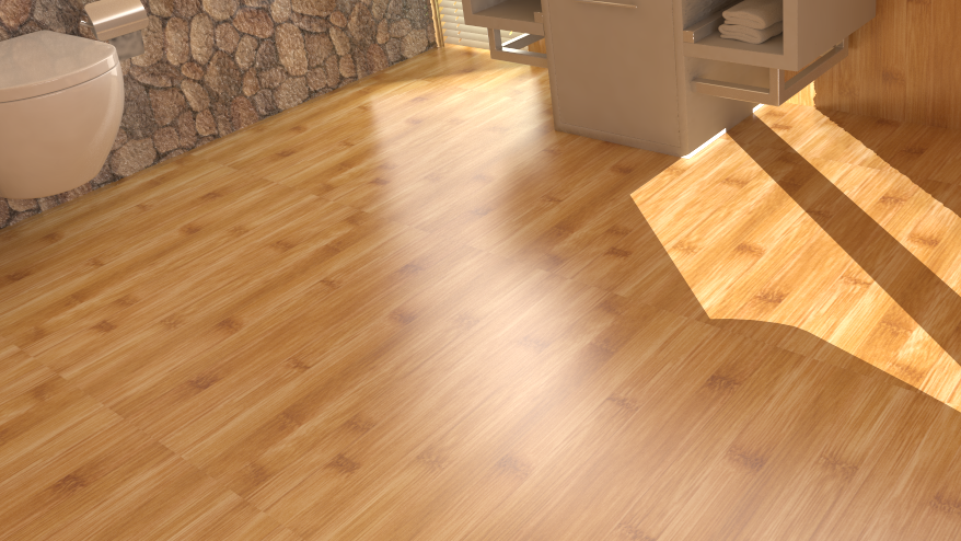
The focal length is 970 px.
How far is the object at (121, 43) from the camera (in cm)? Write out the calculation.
Edge pixels: (98, 40), (140, 30)
True size ≈ 12.1 cm
Size in the image = √((140 − 98)² + (40 − 30)²) = 43 px
Depth = focal length × true size ÷ size in the image = 970 × 12.1 ÷ 43 = 273.0 cm
